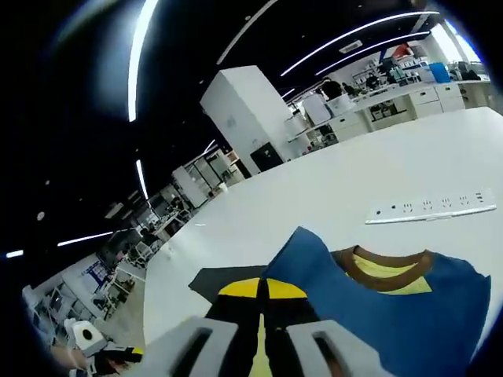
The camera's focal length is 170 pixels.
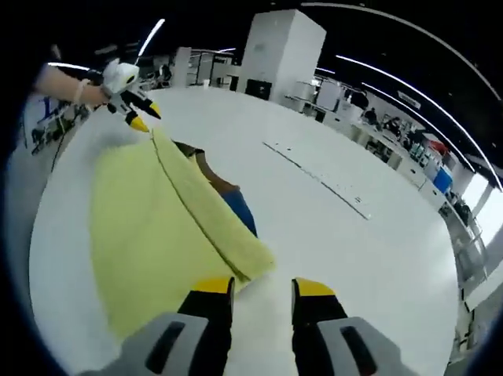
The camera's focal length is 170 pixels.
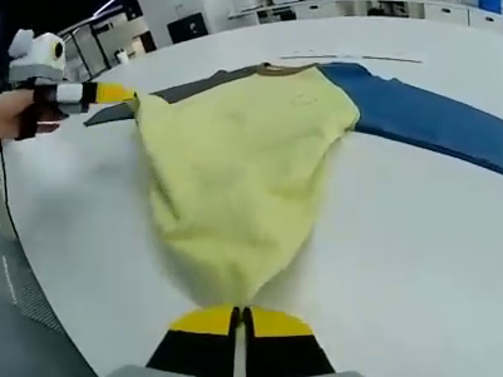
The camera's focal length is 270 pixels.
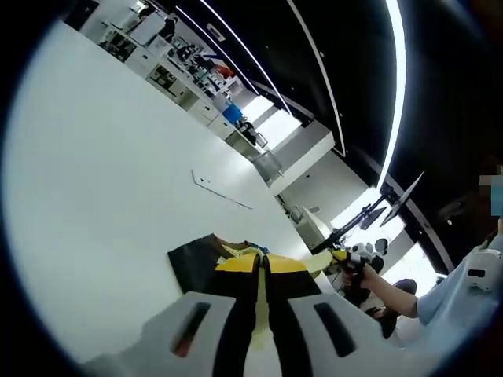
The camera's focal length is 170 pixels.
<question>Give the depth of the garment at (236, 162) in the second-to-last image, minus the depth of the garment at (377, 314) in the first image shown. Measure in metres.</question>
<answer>0.11 m</answer>
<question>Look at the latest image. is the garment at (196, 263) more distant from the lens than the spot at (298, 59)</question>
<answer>No</answer>
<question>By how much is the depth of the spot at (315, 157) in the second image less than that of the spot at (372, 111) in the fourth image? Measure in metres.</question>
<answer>1.92 m</answer>
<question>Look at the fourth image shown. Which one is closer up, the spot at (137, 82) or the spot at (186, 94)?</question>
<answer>The spot at (137, 82)</answer>
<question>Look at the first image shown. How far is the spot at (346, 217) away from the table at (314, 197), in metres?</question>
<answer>0.16 m</answer>
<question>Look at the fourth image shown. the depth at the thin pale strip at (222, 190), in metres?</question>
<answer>0.52 m</answer>
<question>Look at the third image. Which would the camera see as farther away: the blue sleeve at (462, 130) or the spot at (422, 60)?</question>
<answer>The spot at (422, 60)</answer>
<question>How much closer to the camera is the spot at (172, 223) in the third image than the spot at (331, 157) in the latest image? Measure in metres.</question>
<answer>4.83 m</answer>
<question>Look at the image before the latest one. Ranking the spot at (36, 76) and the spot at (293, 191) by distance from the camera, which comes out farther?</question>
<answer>The spot at (36, 76)</answer>
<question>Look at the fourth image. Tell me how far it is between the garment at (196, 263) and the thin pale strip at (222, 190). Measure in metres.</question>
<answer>0.31 m</answer>
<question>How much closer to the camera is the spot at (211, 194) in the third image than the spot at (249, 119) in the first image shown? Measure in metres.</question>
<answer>2.24 m</answer>
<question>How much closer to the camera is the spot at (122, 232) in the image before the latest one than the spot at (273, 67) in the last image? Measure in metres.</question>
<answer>3.65 m</answer>
